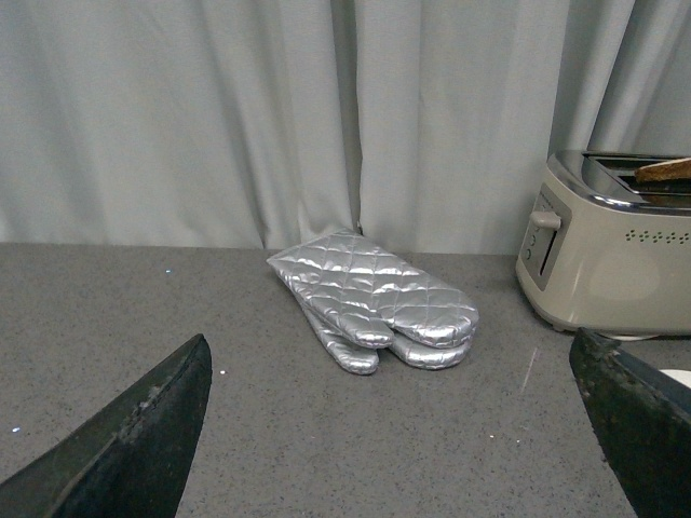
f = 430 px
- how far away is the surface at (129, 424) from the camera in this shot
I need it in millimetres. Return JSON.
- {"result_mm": 69}
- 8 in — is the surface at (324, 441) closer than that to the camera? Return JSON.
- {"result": false}
